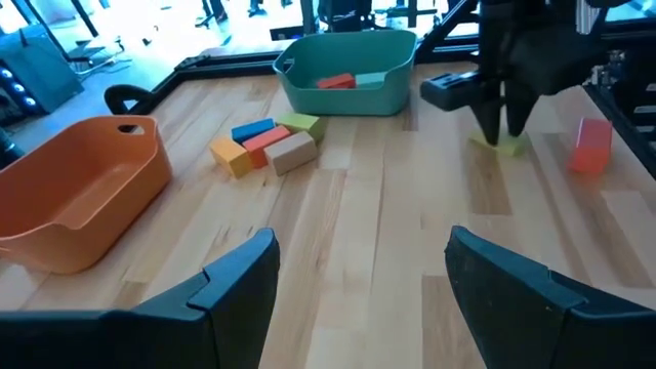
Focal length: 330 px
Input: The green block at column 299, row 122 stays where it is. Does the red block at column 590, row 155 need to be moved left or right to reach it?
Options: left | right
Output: left
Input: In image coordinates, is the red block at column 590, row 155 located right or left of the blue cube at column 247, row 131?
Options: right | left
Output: right
